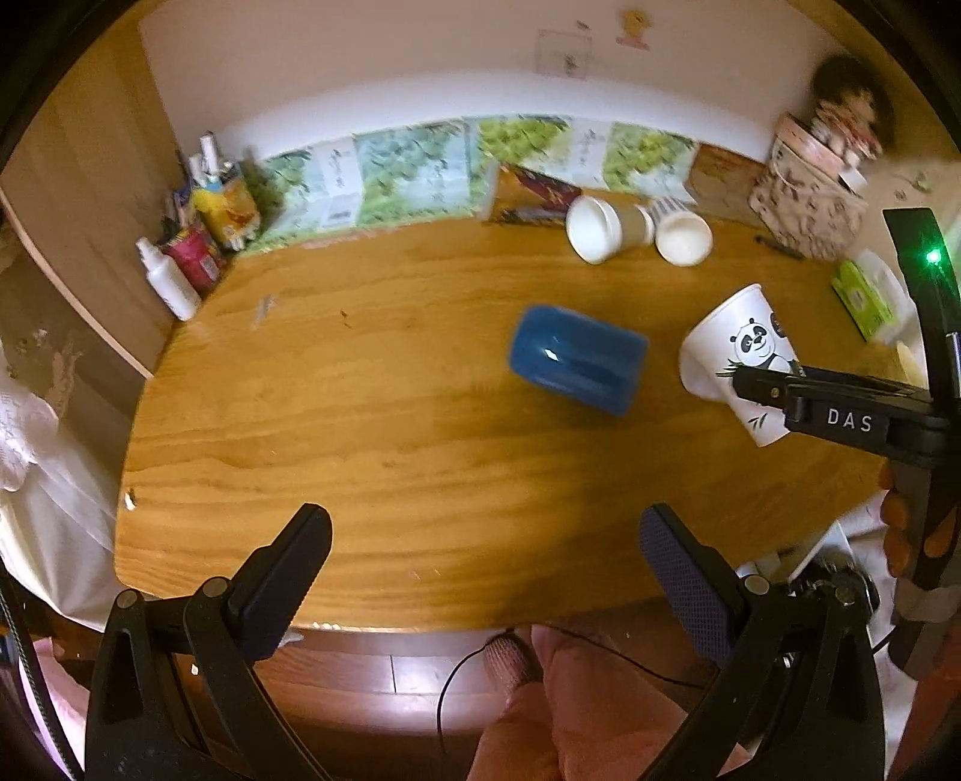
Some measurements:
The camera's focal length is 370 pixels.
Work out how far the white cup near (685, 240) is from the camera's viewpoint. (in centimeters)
36.2 centimeters
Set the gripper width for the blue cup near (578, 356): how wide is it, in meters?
0.062 meters
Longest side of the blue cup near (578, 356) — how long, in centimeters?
9.5 centimeters
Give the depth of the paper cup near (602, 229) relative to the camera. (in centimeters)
34.1 centimeters
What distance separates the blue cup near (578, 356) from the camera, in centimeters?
25.6 centimeters
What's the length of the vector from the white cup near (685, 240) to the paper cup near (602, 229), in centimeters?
12.0 centimeters
